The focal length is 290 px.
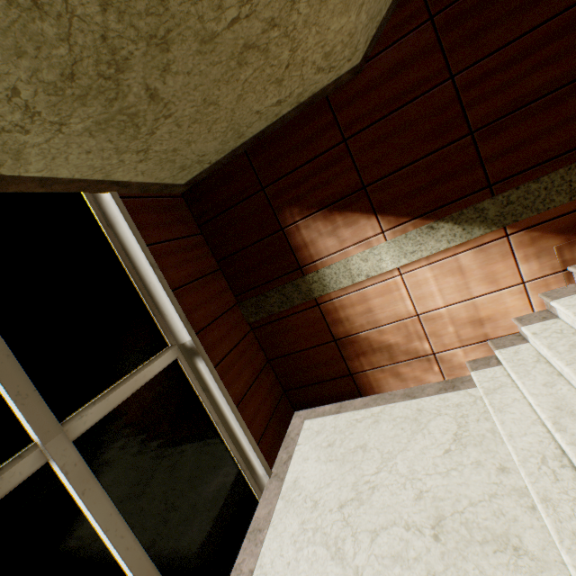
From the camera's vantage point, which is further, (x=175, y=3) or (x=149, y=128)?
(x=149, y=128)

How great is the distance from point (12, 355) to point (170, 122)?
180 cm

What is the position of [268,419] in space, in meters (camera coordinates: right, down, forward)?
(-0.24, 1.60, 3.50)

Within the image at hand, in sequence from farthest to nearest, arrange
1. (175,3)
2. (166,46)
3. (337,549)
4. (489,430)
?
(489,430) → (337,549) → (166,46) → (175,3)

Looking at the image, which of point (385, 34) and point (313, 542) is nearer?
point (313, 542)

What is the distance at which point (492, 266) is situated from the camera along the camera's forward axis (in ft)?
9.32

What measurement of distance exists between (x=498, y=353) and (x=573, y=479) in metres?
1.22

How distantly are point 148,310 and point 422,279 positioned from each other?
2807 millimetres

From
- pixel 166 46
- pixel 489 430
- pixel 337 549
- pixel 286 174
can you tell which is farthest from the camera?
pixel 286 174

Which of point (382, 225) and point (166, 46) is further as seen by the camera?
point (382, 225)

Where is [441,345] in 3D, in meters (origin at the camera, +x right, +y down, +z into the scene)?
(1.71, 0.64, 3.21)

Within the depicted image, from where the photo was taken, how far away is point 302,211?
322cm

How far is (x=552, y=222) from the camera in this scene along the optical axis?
2.60 m

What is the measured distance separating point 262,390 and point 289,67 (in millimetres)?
3262

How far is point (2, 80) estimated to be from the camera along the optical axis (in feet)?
3.89

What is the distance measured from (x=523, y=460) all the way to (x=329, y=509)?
5.02 ft

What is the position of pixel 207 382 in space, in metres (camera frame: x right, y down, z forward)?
(-0.83, 0.97, 2.95)

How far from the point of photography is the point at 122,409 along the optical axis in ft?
7.36

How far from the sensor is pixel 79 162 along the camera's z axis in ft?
6.49

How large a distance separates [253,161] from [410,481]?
3429mm

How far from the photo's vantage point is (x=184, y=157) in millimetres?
2676

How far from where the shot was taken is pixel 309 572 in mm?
2090

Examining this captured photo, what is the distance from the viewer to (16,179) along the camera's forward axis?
1838 mm
